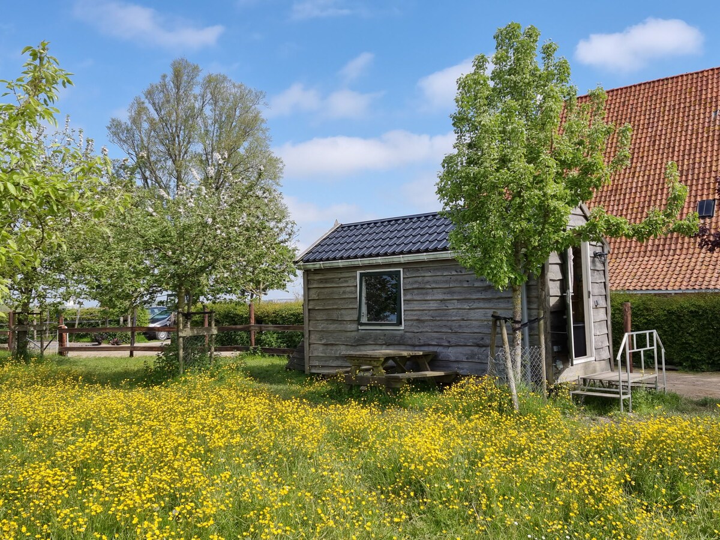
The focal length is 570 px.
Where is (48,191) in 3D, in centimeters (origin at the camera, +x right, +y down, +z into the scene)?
(-317, -80, 584)

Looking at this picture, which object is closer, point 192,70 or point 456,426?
point 456,426

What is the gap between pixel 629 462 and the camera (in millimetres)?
6520

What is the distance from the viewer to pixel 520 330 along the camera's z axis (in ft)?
32.6

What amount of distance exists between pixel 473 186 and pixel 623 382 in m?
4.88

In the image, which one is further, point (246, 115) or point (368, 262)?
point (246, 115)

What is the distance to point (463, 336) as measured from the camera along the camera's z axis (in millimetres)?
11820

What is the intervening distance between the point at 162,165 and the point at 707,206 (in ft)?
90.0

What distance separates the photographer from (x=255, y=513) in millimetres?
5008

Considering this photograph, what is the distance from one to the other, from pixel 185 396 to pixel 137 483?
5.04 meters

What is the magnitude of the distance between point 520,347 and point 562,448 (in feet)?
10.9

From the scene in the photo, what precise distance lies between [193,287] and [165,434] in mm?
7154

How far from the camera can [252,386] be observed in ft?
42.3

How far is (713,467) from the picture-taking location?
20.2ft

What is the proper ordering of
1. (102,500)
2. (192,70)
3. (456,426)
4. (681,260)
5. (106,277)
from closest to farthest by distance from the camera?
1. (102,500)
2. (456,426)
3. (106,277)
4. (681,260)
5. (192,70)

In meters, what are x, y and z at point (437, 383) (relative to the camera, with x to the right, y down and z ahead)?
(1.61, 2.37, 11.95)

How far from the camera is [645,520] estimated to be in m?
4.96

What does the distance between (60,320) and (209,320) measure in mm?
10910

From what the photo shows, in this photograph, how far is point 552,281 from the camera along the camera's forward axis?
11039mm

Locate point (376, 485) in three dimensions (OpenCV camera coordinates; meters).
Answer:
(0.18, 2.32, 6.18)

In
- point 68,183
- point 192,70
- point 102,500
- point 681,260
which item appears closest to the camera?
point 102,500

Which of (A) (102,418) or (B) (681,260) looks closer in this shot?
(A) (102,418)

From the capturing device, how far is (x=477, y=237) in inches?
365
